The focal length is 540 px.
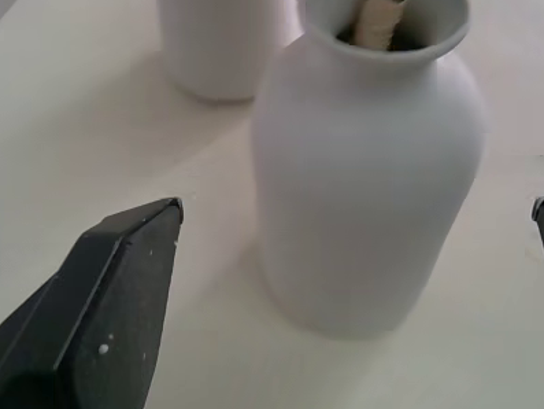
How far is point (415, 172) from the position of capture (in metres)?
0.166

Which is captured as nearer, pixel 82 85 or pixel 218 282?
pixel 218 282

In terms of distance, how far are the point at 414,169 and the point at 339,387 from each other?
0.106 meters

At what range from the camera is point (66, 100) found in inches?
12.74

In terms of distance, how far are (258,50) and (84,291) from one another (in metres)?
0.246

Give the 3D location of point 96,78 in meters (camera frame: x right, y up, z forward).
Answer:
(-0.107, 0.077, 0.333)

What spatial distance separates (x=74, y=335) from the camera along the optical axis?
0.063 m

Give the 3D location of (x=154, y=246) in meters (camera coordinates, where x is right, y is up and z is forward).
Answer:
(-0.019, -0.007, 0.089)

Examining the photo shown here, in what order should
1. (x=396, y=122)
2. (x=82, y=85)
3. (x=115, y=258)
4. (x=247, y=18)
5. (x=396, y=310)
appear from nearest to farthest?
(x=115, y=258) < (x=396, y=122) < (x=396, y=310) < (x=247, y=18) < (x=82, y=85)

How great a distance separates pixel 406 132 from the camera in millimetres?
158

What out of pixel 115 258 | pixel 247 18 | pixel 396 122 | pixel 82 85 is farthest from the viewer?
pixel 82 85

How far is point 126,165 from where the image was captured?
0.294 metres

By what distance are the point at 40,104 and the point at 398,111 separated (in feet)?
0.800

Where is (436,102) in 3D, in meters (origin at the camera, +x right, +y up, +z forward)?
(0.050, 0.031, 0.159)

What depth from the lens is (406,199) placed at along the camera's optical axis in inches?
6.79

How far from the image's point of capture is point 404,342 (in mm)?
233

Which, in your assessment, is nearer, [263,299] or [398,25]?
[398,25]

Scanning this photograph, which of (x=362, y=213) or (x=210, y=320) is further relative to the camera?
(x=210, y=320)

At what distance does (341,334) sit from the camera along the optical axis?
9.19 inches

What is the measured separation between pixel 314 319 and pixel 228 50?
14.8 cm

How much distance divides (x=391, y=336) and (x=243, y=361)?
0.064 meters

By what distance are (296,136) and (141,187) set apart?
14.5 cm

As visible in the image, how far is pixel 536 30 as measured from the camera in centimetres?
34.6
